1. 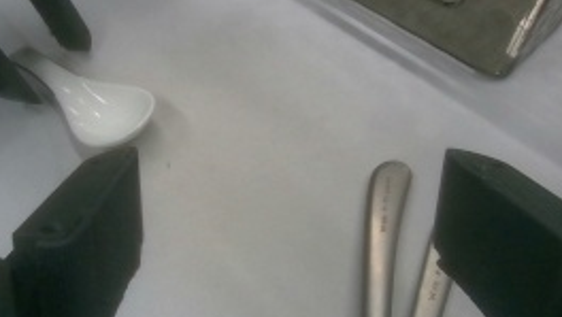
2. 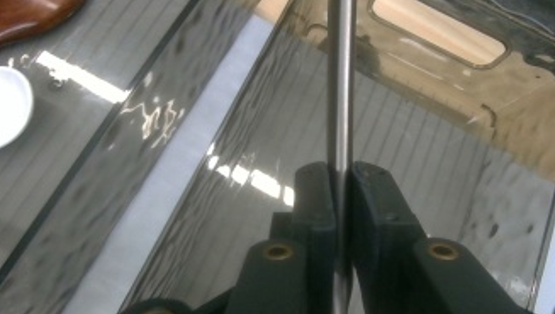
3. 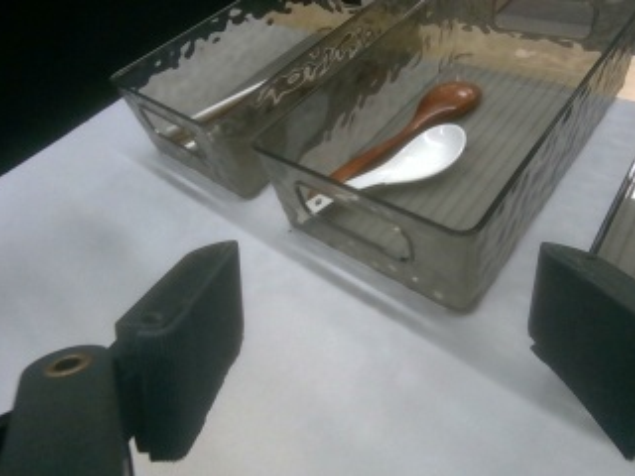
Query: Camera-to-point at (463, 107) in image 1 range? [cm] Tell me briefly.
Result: 24.7 cm.
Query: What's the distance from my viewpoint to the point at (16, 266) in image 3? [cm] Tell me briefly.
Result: About 37.5 cm.
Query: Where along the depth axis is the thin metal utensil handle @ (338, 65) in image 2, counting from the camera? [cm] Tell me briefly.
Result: Around 9.1 cm.
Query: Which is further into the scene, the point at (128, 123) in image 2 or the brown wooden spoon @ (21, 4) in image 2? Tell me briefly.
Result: It would be the brown wooden spoon @ (21, 4) in image 2.
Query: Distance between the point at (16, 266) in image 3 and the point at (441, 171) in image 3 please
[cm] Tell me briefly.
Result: Estimated: 35.2 cm.
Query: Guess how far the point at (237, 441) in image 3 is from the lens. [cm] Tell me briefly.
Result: Depth: 23.4 cm.
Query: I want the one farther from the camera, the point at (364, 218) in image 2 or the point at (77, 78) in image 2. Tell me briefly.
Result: The point at (77, 78) in image 2, I'd say.
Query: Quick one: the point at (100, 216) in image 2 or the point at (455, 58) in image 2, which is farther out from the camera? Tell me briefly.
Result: The point at (455, 58) in image 2 sits farther back.
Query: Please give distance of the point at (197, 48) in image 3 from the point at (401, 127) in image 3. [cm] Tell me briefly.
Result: Straight line: 21.8 cm.
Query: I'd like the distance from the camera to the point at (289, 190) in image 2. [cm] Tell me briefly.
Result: Roughly 22.8 cm from the viewpoint.
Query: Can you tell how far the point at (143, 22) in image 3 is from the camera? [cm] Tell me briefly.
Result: 67.0 cm from the camera.
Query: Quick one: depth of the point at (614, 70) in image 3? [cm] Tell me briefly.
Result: I'd say 27.8 cm.
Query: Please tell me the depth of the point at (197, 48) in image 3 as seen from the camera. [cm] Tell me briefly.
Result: Approximately 42.6 cm.
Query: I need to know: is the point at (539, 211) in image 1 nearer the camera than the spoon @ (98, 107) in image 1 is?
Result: yes
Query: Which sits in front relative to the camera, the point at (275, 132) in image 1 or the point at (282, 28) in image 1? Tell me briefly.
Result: Closer: the point at (275, 132) in image 1
